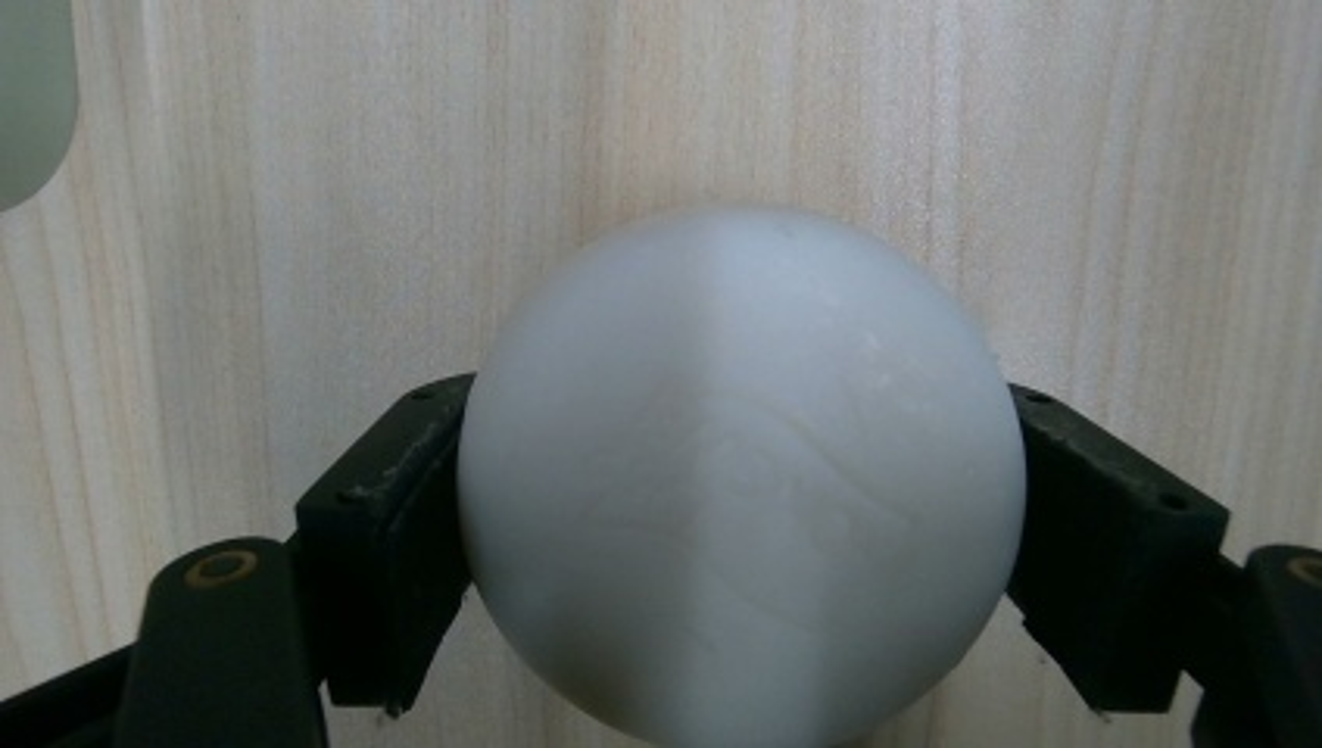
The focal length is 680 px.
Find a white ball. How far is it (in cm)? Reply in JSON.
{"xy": [740, 450], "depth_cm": 6.4}
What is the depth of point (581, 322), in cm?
6.8
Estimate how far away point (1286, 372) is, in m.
0.107
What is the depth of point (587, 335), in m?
0.067
